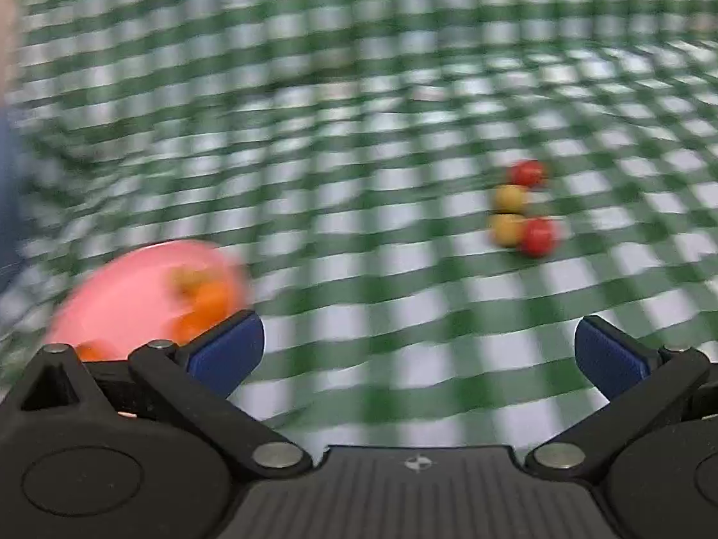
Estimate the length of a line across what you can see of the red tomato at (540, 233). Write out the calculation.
True span: about 3.4 cm
Endpoints: (534, 257), (545, 217)
Span in pixels = sqrt((545 - 534)^2 + (257 - 217)^2) = 41 px
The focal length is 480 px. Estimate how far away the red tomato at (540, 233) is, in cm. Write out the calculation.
Depth = focal length * true span / span in pixels = 480 * 3.4 / 41 = 39.8 cm
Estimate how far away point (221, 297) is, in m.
0.352
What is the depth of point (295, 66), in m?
0.630
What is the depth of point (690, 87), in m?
0.568
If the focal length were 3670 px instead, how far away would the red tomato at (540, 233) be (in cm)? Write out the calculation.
Depth = focal length * true span / span in pixels = 3670 * 3.4 / 41 = 304.3 cm
